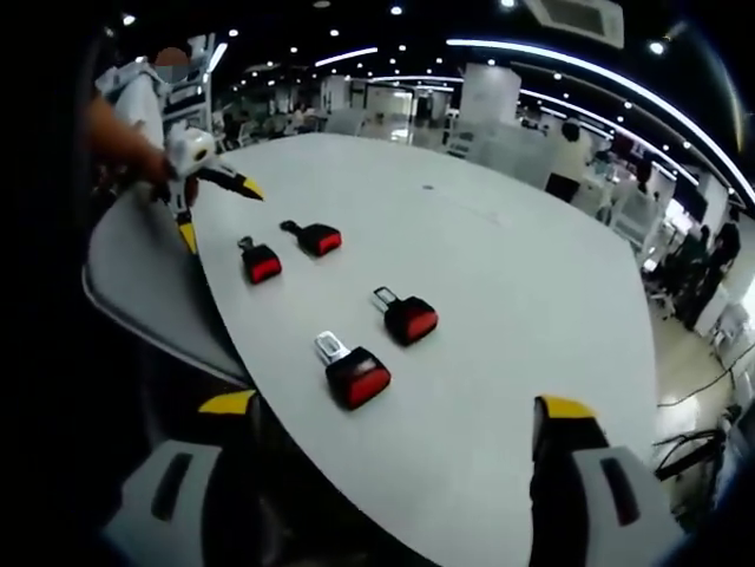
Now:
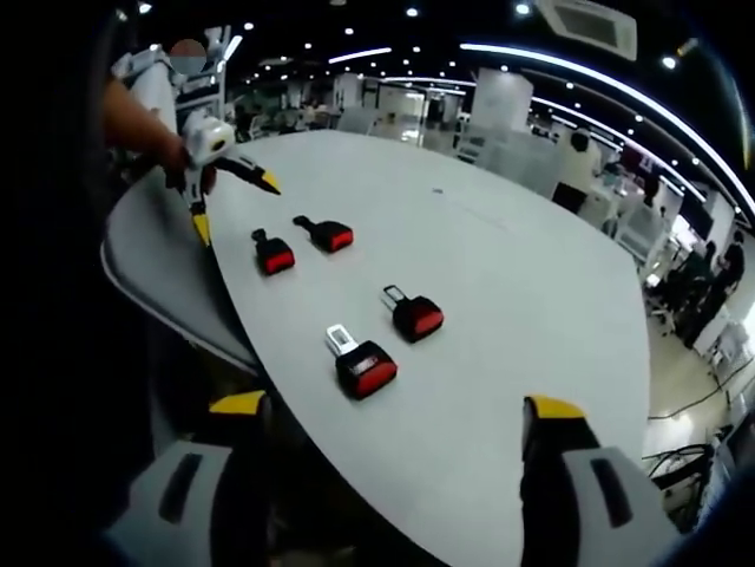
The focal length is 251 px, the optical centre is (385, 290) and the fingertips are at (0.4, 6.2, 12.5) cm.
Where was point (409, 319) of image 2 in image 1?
[402, 321]
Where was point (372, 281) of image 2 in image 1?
[361, 284]
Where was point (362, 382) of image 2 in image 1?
[355, 390]
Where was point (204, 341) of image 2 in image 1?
[190, 357]
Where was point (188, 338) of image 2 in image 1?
[173, 354]
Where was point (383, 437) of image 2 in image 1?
[380, 447]
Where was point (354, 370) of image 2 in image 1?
[345, 379]
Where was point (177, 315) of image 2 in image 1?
[161, 332]
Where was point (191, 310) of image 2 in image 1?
[176, 325]
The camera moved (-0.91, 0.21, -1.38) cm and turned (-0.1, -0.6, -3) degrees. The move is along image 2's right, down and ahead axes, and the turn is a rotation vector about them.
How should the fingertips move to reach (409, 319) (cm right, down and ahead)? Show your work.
Match in image 1: (402, 321)
Lens distortion: small
Without the rotation = (402, 321) rotated by (0.1, 0.6, 3) degrees = (403, 321)
Disparity in x = 403 - 409 = -6 px, too small to triangulate
Depth by eye: about 28.7 cm
Right of the camera: about 2.9 cm
Down from the camera: about 3.4 cm
From the fingertips = (right, down, depth) - fingertips = (2.9, 3.4, 28.7) - (0.4, 6.2, 12.5) = (2.5, -2.8, 16.2) cm
Would the fingertips close on that exact spot? no
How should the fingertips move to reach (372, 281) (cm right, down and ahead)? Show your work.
Match in image 1: (361, 284)
Lens distortion: small
Without the rotation = (361, 284) rotated by (0.1, 0.6, 3) degrees = (364, 282)
Disparity in x = 364 - 372 = -8 px, too small to triangulate
Depth by eye: about 36.3 cm
Right of the camera = (x - centre x) * depth / focal length = (372 - 385) * 36.3 / 251 = -1.9 cm
Down from the camera = (y - centre y) * depth / focal length = (281 - 290) * 36.3 / 251 = -1.3 cm
From the fingertips = (right, down, depth) - fingertips = (-1.9, -1.3, 36.3) - (0.4, 6.2, 12.5) = (-2.3, -7.5, 23.8) cm
Would the fingertips close on that exact spot? no
